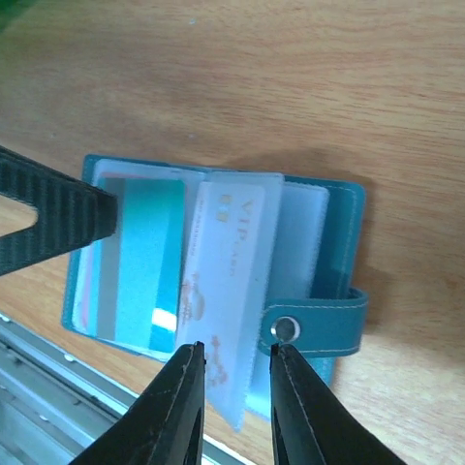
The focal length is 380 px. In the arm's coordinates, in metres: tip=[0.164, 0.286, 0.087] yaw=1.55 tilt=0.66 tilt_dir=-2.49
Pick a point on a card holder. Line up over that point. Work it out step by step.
Card holder: at (322, 324)
Spot straight below the gripper: (290, 332)
Offset right in the image: about 0.009 m
Offset up in the image: about 0.002 m
Image right, in the arm's axes = (cos(yaw), sin(yaw)) = (cos(1.55), sin(1.55)) = (0.021, 1.000)
Image up, in the arm's axes = (-sin(yaw), cos(yaw)) = (-1.000, 0.021)
Move = offset right * image right + offset up * image up = 0.009 * (0.021, 1.000) + 0.002 * (-1.000, 0.021) = (-0.002, 0.009) m
Target = tip + move = (0.164, 0.286) + (-0.002, 0.009) = (0.162, 0.295) m
Length of the move = sqrt((-0.002)^2 + 0.009^2) = 0.009 m
Lined up before the move (within 0.02 m)? 0.009 < 0.02, so yes
